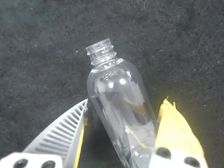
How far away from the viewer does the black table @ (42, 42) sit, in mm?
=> roughly 124 millimetres
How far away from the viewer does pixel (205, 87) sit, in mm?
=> roughly 155 millimetres
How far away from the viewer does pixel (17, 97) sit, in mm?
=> roughly 131 millimetres
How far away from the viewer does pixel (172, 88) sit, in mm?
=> roughly 150 millimetres
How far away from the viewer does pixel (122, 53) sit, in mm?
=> roughly 135 millimetres
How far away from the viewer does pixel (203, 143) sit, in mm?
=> roughly 172 millimetres
